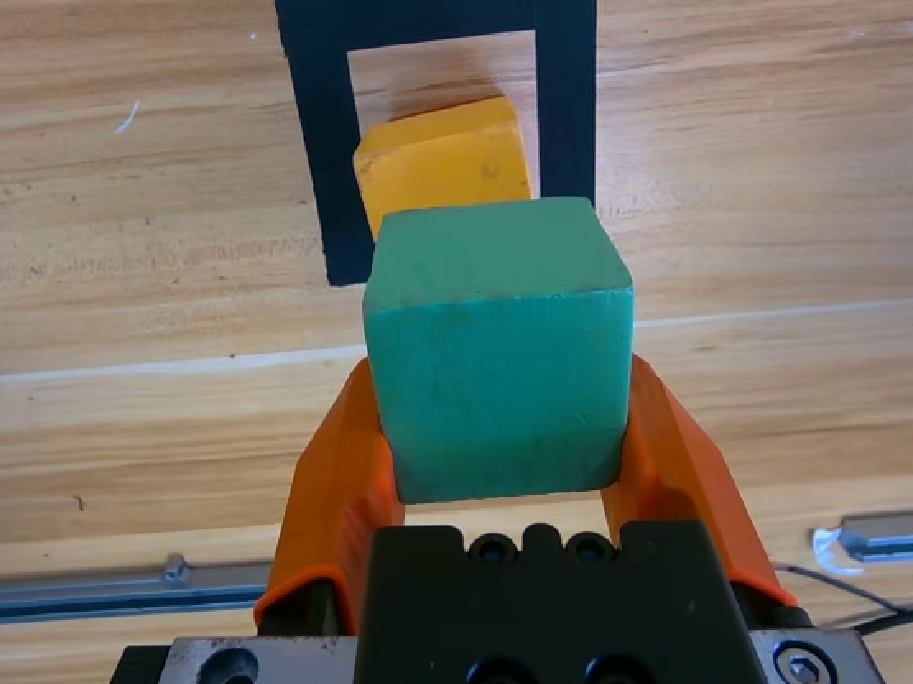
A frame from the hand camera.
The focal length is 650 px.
Question: How wide is the matte teal-green cube at (500, 352), for grasping purposes? Answer in a sentence.
Answer: The true width of the matte teal-green cube at (500, 352) is 4.0 centimetres.

Question: How far is the matte teal-green cube at (500, 352) from where the picture was taken? Answer in a sentence.
Answer: Seen from the camera, the matte teal-green cube at (500, 352) lies at a depth of 10.0 centimetres.

